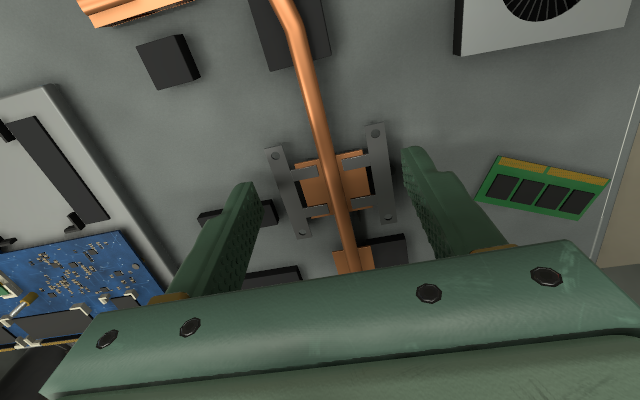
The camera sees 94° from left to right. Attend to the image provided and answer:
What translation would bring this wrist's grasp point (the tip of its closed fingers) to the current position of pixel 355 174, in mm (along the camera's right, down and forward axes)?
(16, -5, 15)

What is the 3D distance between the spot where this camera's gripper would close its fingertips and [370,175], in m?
0.035

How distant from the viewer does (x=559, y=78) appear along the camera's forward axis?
0.482 ft

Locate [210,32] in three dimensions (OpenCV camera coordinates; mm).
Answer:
(-52, -80, 142)

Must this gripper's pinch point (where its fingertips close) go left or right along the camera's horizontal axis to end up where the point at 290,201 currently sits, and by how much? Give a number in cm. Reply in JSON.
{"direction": "left", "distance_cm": 2.2}

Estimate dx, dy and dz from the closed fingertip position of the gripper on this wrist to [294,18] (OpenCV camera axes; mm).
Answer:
(-15, -67, -27)

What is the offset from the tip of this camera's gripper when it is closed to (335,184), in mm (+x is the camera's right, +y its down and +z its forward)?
(5, 0, 15)

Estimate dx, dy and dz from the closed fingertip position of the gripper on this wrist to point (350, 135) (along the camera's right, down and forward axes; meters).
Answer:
(0.013, -0.027, 0.013)

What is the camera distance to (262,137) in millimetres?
168

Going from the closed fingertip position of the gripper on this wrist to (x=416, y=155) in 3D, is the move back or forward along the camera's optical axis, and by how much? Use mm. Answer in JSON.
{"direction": "back", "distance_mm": 22}

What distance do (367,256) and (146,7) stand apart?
176mm

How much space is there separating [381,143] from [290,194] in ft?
0.193

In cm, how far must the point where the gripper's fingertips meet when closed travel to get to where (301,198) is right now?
4.0

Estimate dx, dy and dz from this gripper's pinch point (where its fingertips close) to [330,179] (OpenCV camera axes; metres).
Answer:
(0.002, -0.002, 0.013)

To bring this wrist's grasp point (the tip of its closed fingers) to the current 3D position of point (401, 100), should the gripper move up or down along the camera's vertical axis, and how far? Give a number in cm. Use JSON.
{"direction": "up", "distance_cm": 4.3}

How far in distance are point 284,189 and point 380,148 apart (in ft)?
0.192

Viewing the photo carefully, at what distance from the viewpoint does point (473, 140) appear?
16.5cm

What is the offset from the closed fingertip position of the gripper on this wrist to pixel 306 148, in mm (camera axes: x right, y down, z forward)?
(-12, -20, 18)

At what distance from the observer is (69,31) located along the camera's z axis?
0.470ft

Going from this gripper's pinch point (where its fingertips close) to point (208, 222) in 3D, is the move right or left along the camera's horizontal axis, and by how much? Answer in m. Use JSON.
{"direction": "left", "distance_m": 0.051}
